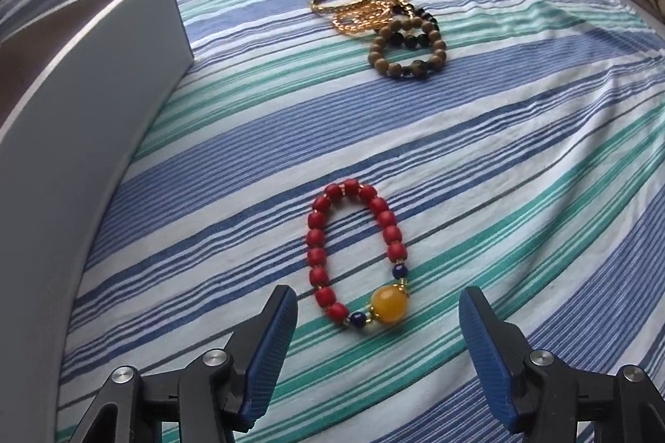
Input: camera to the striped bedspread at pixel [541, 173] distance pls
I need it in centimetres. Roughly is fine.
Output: 20 cm.
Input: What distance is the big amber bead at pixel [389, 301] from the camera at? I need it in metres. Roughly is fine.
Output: 0.14 m.
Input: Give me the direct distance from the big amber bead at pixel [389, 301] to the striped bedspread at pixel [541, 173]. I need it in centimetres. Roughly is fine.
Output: 14 cm.
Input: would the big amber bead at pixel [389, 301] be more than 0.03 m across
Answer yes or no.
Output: No.
